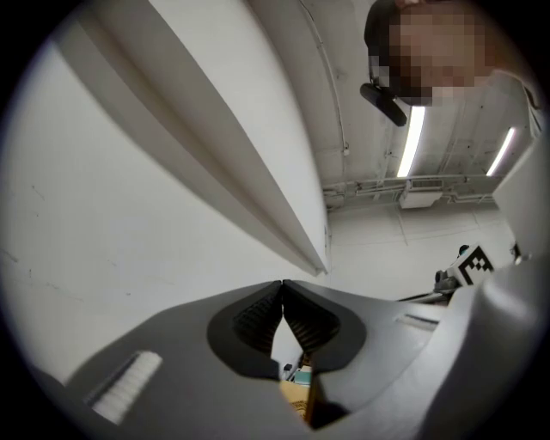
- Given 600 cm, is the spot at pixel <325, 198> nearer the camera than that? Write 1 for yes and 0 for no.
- 1
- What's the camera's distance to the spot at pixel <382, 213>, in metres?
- 2.720 m
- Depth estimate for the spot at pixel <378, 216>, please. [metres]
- 2.741 m
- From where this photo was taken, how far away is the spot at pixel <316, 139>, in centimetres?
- 174.4 cm
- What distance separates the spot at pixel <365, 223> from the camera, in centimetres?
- 280.1 cm
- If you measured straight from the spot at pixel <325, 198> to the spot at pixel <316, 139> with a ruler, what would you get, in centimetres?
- 151.5 cm
